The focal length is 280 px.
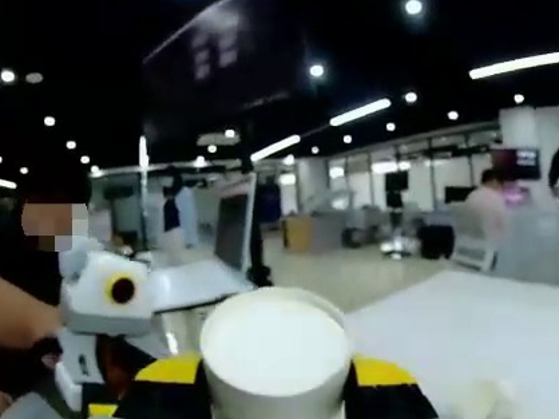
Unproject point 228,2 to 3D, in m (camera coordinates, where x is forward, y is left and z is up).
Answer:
(0.568, 0.124, 0.530)

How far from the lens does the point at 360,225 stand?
5.74 m

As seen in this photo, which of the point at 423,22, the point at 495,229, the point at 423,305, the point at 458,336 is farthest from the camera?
the point at 423,22

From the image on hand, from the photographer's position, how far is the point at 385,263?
4413 millimetres

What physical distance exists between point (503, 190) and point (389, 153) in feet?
12.17

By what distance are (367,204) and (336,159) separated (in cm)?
116.5

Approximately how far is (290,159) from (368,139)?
5.941 feet

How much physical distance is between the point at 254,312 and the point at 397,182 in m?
4.82

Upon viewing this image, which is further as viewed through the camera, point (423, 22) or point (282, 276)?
point (282, 276)

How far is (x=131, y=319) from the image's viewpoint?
0.640 ft

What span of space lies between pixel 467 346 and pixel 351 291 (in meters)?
3.01

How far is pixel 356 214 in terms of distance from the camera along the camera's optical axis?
19.138 feet

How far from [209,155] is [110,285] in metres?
6.33

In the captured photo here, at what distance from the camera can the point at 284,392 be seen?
0.225ft

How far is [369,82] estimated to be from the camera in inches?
152.01

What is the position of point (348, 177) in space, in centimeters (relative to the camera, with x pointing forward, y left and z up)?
(596.9, -148.3, 70.4)

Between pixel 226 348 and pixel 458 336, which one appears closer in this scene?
pixel 226 348

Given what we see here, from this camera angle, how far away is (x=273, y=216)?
20.905ft

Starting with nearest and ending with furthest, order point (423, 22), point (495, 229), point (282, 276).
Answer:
1. point (495, 229)
2. point (423, 22)
3. point (282, 276)

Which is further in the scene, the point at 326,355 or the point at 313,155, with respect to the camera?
the point at 313,155

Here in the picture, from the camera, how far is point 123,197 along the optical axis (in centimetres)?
567.6

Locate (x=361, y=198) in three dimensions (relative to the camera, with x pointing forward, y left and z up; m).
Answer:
(5.874, -1.753, 0.244)

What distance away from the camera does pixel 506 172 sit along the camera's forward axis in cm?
209.3
